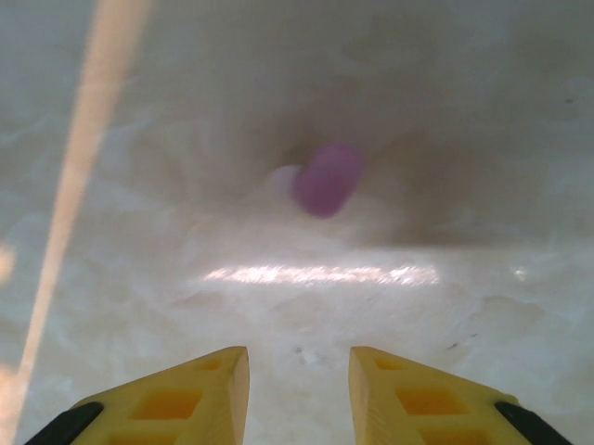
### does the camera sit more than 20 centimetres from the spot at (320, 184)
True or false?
false

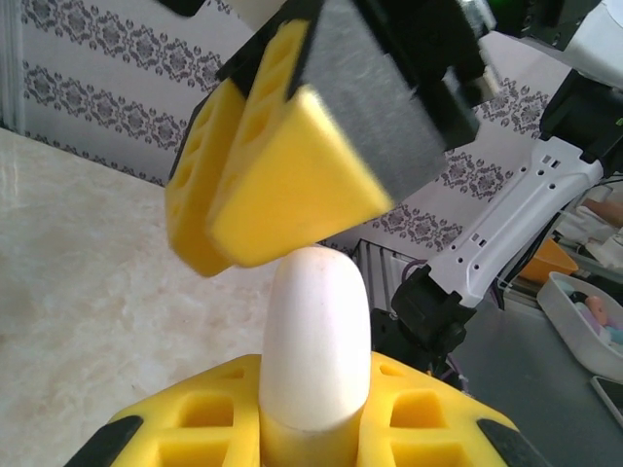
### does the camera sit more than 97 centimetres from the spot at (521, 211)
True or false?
false

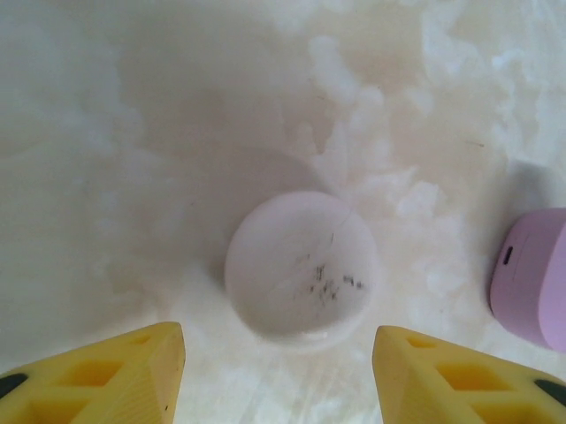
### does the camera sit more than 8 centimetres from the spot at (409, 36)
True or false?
true

